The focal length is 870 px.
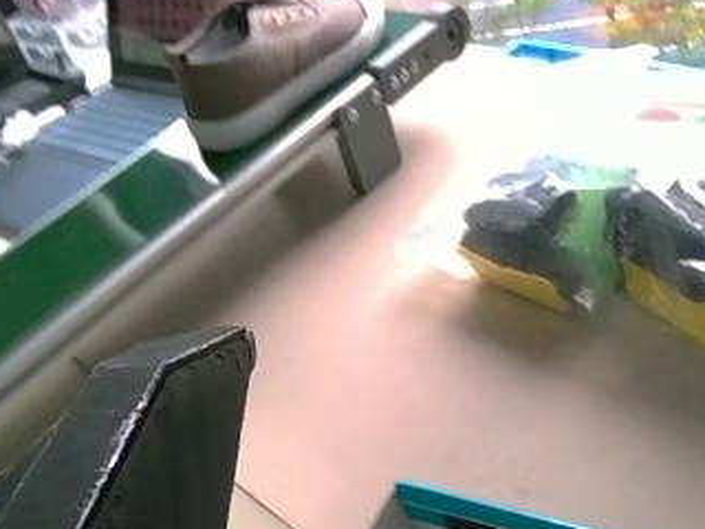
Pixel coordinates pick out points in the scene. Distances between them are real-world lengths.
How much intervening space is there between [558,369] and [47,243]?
30.1 cm

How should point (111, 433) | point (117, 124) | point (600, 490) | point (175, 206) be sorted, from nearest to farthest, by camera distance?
1. point (111, 433)
2. point (600, 490)
3. point (175, 206)
4. point (117, 124)

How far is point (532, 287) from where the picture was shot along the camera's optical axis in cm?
46.7

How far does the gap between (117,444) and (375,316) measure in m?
0.426

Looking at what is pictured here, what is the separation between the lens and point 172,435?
0.077 meters

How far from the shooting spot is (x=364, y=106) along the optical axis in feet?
1.902

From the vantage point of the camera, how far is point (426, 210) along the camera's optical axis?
0.556 m

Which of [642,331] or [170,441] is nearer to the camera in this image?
[170,441]

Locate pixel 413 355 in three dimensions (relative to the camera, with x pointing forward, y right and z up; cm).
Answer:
(46.5, 3.3, -4.9)

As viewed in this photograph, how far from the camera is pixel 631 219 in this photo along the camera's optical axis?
430mm

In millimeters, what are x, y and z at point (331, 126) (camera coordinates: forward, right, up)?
(570, -12, 88)

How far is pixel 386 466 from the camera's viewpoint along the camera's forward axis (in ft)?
1.359

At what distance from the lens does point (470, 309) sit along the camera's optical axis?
0.480m

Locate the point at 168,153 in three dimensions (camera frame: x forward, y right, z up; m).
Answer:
(0.583, -0.116, 0.071)

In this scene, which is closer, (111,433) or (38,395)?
(111,433)

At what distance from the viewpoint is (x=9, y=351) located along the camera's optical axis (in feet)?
1.454

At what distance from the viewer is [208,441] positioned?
0.088 meters

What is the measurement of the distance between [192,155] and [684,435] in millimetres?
346

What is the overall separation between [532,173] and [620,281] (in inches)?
2.97

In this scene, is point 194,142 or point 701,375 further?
point 194,142

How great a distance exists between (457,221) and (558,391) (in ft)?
0.503

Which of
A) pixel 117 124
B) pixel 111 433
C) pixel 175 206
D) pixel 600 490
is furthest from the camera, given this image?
pixel 117 124

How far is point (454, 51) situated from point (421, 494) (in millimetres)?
435
